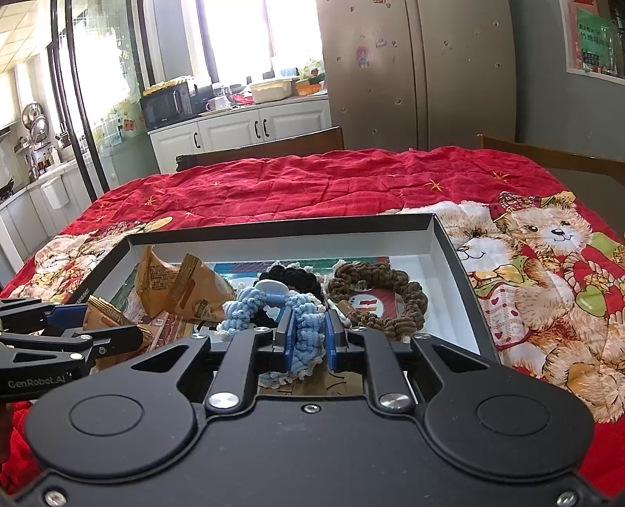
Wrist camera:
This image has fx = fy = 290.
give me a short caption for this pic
robot gripper reaching for scrunchies in a box
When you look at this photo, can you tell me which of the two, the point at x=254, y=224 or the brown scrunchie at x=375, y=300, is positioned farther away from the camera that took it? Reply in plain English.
When the point at x=254, y=224 and the brown scrunchie at x=375, y=300 are compared by camera distance, the farther is the point at x=254, y=224.
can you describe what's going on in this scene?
a black gripper is reaching into a shallow box on a table, where there are some scrunchies and crinkly brown wrappers. the table has a red quilted cover with teddy bears on it, and another gripper pokes in from the left. behind it there's a kitchen area with white cabinets, a microwave and a big fridge-like unit.
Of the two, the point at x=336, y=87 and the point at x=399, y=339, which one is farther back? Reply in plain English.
In terms of distance to the camera, between the point at x=336, y=87 and the point at x=399, y=339 the larger belongs to the point at x=336, y=87.
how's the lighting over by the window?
very bright and blown out
